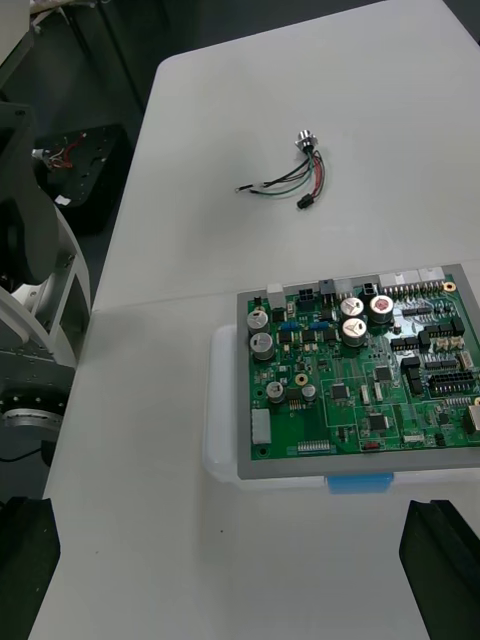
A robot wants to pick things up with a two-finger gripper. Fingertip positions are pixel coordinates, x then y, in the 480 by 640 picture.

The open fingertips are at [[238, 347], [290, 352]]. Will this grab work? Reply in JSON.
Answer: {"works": true}

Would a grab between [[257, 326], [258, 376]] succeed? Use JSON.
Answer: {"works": false, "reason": "blocked"}

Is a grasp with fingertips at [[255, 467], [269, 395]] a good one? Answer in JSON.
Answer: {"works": false, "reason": "blocked"}

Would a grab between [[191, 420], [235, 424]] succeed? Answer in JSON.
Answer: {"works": false, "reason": "misses"}

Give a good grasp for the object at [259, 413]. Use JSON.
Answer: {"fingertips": [[240, 429], [286, 426]]}

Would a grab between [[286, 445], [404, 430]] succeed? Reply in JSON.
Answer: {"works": false, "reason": "misses"}

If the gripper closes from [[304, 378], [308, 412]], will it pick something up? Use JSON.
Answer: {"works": true}

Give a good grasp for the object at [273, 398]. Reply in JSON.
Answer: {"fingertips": [[253, 399], [333, 389]]}

